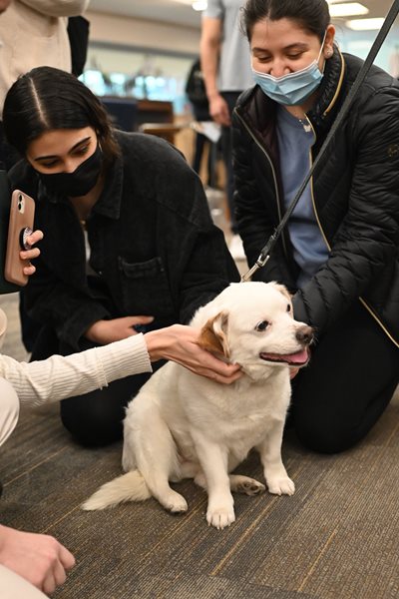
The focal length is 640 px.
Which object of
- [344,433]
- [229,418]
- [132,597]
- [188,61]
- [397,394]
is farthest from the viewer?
[188,61]

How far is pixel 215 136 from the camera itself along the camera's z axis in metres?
5.32

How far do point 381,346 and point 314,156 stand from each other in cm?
57

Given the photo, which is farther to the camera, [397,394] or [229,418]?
[397,394]

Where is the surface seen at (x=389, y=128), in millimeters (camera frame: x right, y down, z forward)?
(477, -429, 1602)

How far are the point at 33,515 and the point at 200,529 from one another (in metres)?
0.41

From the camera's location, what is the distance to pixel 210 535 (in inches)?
55.3

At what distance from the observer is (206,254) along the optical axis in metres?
1.86

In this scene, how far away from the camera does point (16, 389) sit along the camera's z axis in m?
1.32

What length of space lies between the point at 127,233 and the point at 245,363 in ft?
2.03

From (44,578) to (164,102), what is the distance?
29.7ft

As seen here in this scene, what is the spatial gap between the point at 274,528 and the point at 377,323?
0.69 m

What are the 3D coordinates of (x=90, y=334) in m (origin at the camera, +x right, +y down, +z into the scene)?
(-0.32, 0.10, 1.88)

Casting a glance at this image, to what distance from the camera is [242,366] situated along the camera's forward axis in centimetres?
141

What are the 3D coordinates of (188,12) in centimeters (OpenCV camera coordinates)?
(-21, -523, 1165)

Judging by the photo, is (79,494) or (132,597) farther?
(79,494)

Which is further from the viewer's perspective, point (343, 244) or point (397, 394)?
point (397, 394)

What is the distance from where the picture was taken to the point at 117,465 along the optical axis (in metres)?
1.76

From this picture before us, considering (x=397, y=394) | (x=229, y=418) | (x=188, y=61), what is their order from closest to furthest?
(x=229, y=418) → (x=397, y=394) → (x=188, y=61)

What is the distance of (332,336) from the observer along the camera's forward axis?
187 cm

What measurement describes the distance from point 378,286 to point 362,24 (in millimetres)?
845

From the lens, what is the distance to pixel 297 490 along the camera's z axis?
61.7 inches

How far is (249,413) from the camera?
1467 millimetres
